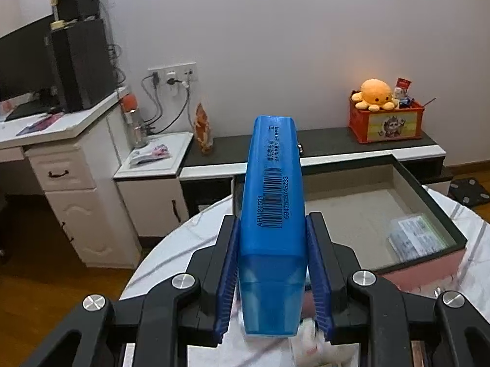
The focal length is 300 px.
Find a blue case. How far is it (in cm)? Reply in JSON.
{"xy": [272, 256], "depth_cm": 9.6}
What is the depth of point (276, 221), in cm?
10.5
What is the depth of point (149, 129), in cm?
145.8
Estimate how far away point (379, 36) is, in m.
1.309
